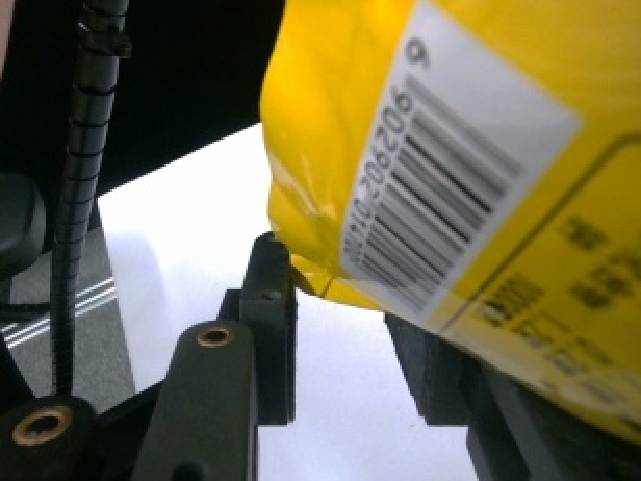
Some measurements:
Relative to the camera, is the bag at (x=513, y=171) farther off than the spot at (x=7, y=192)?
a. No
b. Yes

a.

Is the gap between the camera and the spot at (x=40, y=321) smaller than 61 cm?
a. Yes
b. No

b.

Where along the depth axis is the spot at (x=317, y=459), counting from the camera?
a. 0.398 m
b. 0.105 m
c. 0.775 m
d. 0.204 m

d.

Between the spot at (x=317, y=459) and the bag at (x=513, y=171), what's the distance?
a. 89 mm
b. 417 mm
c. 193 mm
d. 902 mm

c.

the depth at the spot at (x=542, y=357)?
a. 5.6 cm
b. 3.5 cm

a.

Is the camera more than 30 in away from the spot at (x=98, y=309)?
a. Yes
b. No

a.

